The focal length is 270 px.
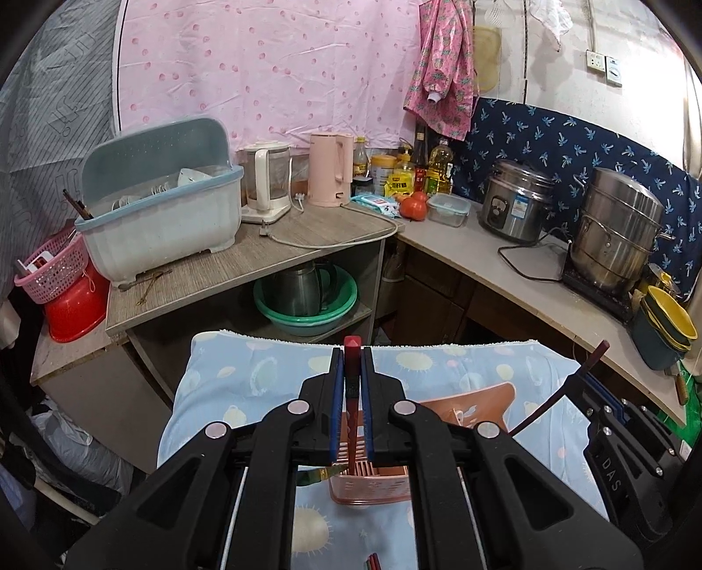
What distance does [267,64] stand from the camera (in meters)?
0.586

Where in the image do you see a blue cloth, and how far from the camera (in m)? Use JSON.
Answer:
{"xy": [246, 394], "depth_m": 0.340}

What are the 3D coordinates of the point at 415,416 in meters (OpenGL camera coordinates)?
(0.018, -0.037, -0.068)

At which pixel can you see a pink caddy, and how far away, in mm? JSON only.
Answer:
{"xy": [373, 485], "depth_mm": 179}

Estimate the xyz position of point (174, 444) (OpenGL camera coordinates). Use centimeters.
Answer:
(-24.2, -21.9, -26.0)

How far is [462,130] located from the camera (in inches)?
38.84

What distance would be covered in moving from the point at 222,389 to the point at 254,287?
54.6 cm

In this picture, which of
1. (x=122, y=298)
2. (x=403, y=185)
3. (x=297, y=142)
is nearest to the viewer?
(x=122, y=298)

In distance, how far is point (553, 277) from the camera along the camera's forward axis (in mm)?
641

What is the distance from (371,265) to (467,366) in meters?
0.544

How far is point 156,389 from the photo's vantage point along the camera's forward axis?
1.740ft

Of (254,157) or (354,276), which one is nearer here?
(254,157)

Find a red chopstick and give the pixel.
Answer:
(351,350)

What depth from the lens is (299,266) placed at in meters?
0.775

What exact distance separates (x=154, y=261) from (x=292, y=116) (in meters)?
0.622

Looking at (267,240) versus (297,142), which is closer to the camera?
(267,240)

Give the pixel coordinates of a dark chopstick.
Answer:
(592,358)

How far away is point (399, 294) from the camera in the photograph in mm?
1057

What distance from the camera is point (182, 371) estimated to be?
0.700m

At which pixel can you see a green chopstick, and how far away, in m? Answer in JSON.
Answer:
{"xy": [317, 475], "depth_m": 0.100}

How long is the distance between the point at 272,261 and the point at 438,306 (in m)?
0.606

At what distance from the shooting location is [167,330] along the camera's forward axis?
2.372 ft
